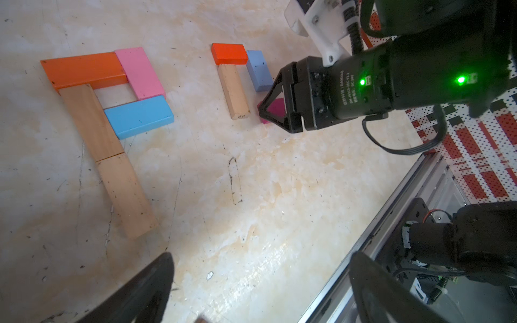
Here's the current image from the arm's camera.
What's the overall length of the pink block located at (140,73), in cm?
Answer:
6.0 centimeters or so.
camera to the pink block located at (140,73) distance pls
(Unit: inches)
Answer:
About 8.1 inches from the camera.
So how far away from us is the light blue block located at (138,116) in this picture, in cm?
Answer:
It's roughly 19.2 centimeters from the lens.
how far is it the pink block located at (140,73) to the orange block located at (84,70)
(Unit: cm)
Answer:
~4.8 centimeters
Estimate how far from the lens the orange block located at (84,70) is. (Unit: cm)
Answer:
Somewhere near 18.2 centimeters.
